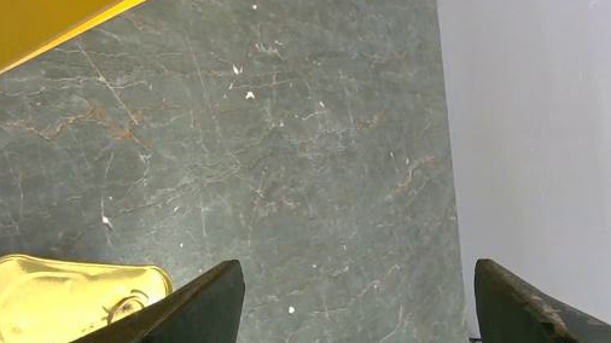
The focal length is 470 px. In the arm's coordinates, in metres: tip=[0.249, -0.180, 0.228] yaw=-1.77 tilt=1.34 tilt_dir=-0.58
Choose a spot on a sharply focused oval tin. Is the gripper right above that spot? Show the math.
Sharply focused oval tin: pixel (35, 303)
Where the gripper would land: (75, 289)
Error right in the picture: about -0.018 m
Error up in the picture: about -0.008 m
Picture right, in the arm's axes = (cos(yaw), sin(yaw)) = (cos(-1.77), sin(-1.77)) = (-0.198, -0.980)
Picture up, in the arm's axes = (-sin(yaw), cos(yaw)) = (0.980, -0.198)
Move = error right * picture right + error up * picture up = -0.018 * (-0.198, -0.980) + (-0.008) * (0.980, -0.198) = (-0.004, 0.019) m
Target = tip + move = (0.249, -0.180) + (-0.004, 0.019) = (0.245, -0.161) m
Length of the move = sqrt((-0.004)^2 + 0.019^2) = 0.019 m
Lined up (within 0.02 m)? 0.019 < 0.02, so yes
